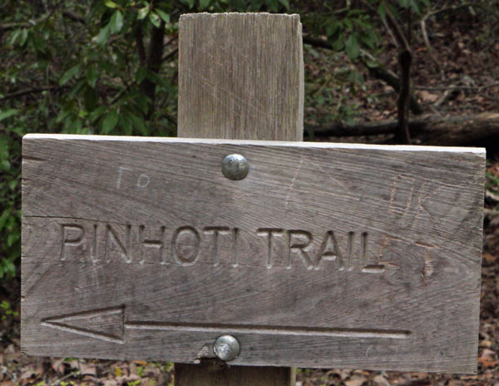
Please tell me the depth of the carved arrow as seen from the camera.
Answer:
0.722 meters
The arrow shaft: how wide?
Answer:
0.005 meters
Determine the length of the arrow shaft.
Answer:
0.205 meters
From end to end, how long is the arrowhead?
Answer:
0.059 meters
length the carved arrow please
Answer:
0.268 meters
Estimate depth: the arrowhead.
Answer:
0.725 meters
